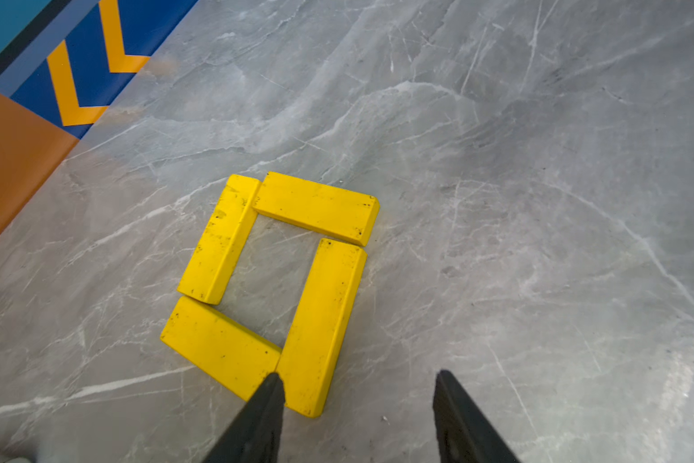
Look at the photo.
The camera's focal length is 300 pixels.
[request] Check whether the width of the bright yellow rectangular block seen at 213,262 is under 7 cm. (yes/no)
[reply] yes
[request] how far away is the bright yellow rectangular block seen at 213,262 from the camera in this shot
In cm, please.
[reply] roughly 21.4 cm
